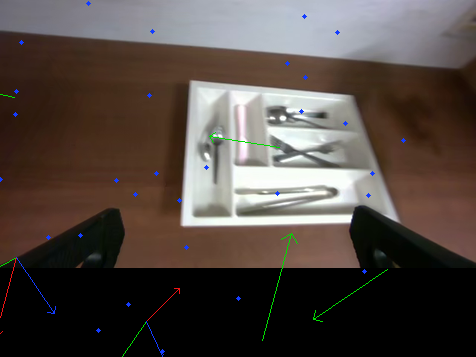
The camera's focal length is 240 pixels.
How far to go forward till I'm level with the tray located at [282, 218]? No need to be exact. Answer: 27 centimeters
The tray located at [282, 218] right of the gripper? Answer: yes
